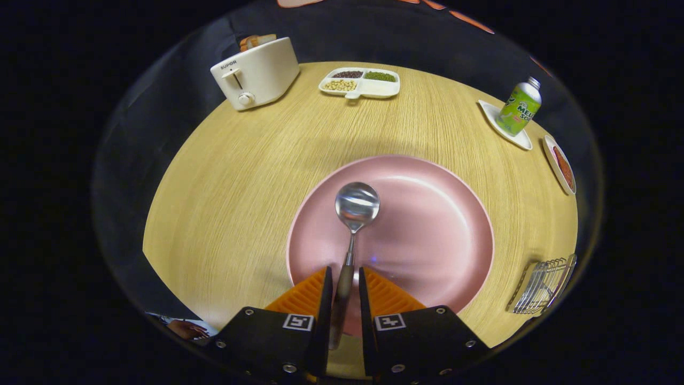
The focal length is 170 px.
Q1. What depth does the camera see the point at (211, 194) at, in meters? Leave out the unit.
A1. 0.211

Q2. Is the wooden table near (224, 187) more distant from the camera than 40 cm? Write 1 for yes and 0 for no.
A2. 0

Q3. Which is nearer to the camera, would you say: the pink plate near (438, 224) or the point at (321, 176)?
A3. pink plate near (438, 224)

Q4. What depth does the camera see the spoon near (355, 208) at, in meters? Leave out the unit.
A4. 0.167

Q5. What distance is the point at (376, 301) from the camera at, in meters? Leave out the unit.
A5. 0.090

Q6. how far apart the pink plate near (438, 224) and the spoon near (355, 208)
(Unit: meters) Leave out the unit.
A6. 0.092

